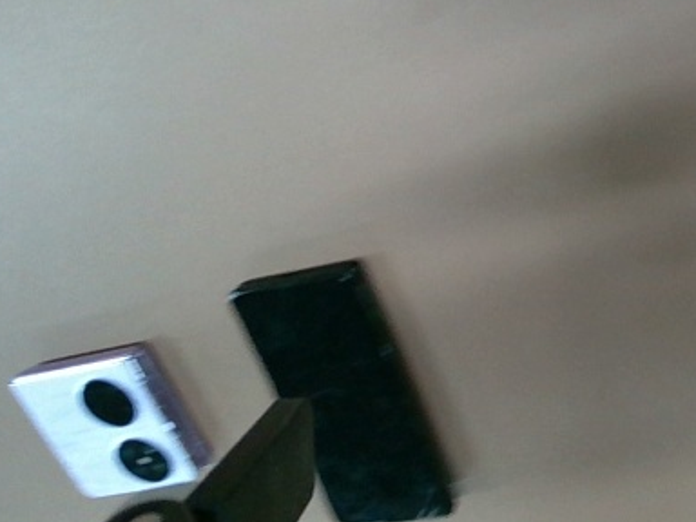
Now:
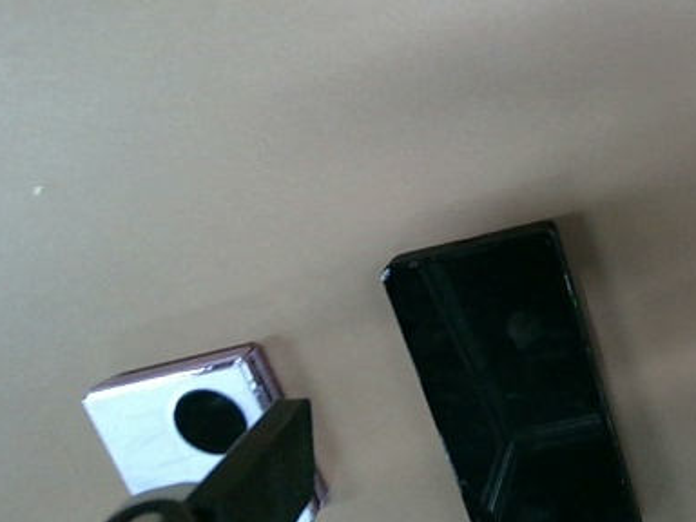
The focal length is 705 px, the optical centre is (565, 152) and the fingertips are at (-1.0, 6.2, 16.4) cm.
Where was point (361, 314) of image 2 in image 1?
[225, 322]
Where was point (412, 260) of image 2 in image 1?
[253, 286]
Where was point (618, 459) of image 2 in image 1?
[423, 437]
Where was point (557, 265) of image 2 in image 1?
[357, 296]
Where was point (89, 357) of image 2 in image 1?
[17, 348]
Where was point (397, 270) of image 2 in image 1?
[243, 294]
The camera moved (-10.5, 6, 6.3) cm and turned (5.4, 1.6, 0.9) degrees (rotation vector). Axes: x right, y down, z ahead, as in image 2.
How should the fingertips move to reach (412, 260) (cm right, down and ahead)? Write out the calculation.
Match in image 1: (253, 286)
Lens distortion: small
Without the rotation = (253, 286) rotated by (-5.4, -1.6, -0.9) degrees = (224, 364)
Parallax in x = 224 - 412 = -188 px
Pixels from centre = 224 - 565 = -341 px
Depth = (focal length * move right - pixels from centre * move ahead) / parallax = (705 * (-10.5) - (-341) * 6.3) / (-188) = (-7402.5 - (-2148.3)) / (-188) = -5254.2 / (-188) = 27.9 cm
Right of the camera = (x - centre x) * depth / focal length = (412 - 565) * 27.9 / 705 = -6.1 cm
Down from the camera = (y - centre y) * depth / focal length = (260 - 152) * 27.9 / 705 = 4.3 cm
From the fingertips = (right, down, depth) - fingertips = (-6.1, 4.3, 27.9) - (-1.0, 6.2, 16.4) = (-5.1, -1.9, 11.5) cm
Between the fingers? no
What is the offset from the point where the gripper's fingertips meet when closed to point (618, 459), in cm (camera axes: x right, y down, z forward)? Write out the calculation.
Match in image 1: (423, 437)
Lens distortion: small
Without the rotation = (423, 437) rotated by (-5.4, -1.6, -0.9) degrees = (401, 522)
Parallax in x = 401 - 618 = -217 px
Pixels from centre = 401 - 565 = -164 px
Depth = (focal length * move right - pixels from centre * move ahead) / parallax = (705 * (-10.5) - (-164) * 6.3) / (-217) = (-7402.5 - (-1033.2)) / (-217) = -6369.3 / (-217) = 29.4 cm
Right of the camera = (x - centre x) * depth / focal length = (618 - 565) * 29.4 / 705 = 2.2 cm
Down from the camera = (y - centre y) * depth / focal length = (459 - 152) * 29.4 / 705 = 12.8 cm
From the fingertips = (right, down, depth) - fingertips = (2.2, 12.8, 29.4) - (-1.0, 6.2, 16.4) = (3.2, 6.6, 13.0) cm
Between the fingers? no
